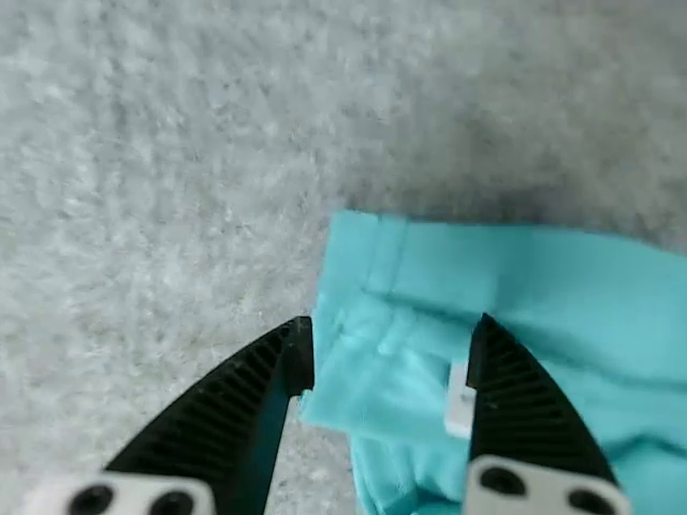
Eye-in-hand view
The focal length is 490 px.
1. Which is more close to camera, the surface at (55,431) or the surface at (339,290)?
1. the surface at (339,290) 2. the surface at (55,431)
1.
2. Tell me the distance between the camera and the surface at (342,266).
1. 2.6 inches 2. 1.3 inches 3. 11.1 inches 4. 5.4 inches
4.
3. The surface at (361,323) is how far from the camera?
1. 5.6 inches 2. 8.5 inches
1.
4. The surface at (362,314) is how far from the camera?
1. 3.1 inches 2. 5.5 inches
2.
5. how far apart the surface at (342,266) and the surface at (134,113)
1. 2.6 inches 2. 1.4 inches
1.
6. Tell me if the surface at (453,285) is beyond 9.7 inches from the camera.
1. Yes 2. No
2.
7. Checking: how far is the surface at (134,113) from my camera right now?
1. 4.8 inches 2. 19.6 inches 3. 12.3 inches 4. 7.7 inches
1.
